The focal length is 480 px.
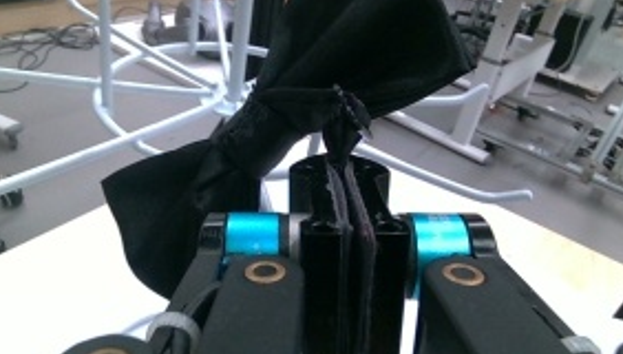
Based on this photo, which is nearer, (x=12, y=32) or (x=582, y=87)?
(x=12, y=32)

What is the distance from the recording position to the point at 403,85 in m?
0.11

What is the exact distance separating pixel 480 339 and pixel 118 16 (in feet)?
10.01

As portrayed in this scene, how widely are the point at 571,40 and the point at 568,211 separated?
1555 millimetres

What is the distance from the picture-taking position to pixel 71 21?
252.8 centimetres

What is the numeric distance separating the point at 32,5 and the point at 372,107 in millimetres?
2740

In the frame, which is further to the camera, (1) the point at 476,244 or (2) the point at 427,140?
(2) the point at 427,140

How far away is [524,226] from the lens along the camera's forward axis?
0.54 metres

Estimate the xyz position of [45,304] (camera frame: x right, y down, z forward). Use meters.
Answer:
(-0.187, 0.089, 0.326)

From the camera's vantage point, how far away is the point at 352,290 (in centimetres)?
8.5

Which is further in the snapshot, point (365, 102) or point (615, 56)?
point (615, 56)

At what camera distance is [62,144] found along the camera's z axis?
1.61m

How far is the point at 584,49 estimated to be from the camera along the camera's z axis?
3.12m

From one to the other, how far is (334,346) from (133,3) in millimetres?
3097

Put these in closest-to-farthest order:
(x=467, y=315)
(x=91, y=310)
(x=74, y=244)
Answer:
1. (x=467, y=315)
2. (x=91, y=310)
3. (x=74, y=244)

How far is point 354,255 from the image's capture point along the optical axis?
8.5cm

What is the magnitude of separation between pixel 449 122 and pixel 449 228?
2.35 m

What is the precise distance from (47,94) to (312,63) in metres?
2.10

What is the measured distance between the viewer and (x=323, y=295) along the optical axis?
84 millimetres

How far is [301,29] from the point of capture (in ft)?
0.38

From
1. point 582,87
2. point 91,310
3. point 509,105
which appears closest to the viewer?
point 91,310

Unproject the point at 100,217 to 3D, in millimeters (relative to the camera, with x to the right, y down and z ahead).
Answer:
(-196, 38, 435)

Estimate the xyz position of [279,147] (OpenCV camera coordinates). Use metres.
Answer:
(-0.008, -0.007, 0.120)
